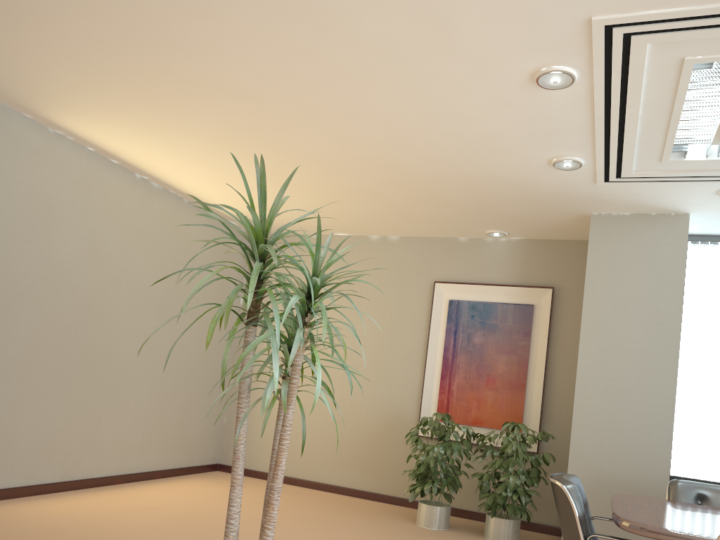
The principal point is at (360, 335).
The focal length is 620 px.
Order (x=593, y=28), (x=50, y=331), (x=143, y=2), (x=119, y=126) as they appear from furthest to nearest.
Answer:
1. (x=50, y=331)
2. (x=119, y=126)
3. (x=143, y=2)
4. (x=593, y=28)

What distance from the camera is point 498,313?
21.9 feet

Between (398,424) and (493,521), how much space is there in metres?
1.68

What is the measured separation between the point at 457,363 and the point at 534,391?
0.86 metres

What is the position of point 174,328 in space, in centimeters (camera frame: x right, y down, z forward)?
(-202, -8, 677)

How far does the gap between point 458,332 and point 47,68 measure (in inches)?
177

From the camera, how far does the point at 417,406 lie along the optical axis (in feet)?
22.7

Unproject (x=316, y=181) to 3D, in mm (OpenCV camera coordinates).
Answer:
(-400, -1404, 5646)

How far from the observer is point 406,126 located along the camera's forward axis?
13.9 feet

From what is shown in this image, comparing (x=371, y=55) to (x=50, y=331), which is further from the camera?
(x=50, y=331)

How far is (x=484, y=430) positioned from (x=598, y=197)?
267 centimetres

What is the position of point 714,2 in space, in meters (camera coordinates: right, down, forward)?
(1.52, -1.43, 2.65)

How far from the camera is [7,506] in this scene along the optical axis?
478cm

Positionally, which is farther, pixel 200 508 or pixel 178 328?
pixel 178 328

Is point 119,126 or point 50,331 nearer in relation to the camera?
point 119,126

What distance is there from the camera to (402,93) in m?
3.79

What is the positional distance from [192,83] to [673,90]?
2.87 meters

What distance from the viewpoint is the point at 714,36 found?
113 inches

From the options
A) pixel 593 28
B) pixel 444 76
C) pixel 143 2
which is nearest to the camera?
pixel 593 28

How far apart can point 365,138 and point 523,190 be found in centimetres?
151

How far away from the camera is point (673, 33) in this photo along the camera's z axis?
2.87 meters

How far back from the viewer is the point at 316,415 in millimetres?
7347

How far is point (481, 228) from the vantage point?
6492mm
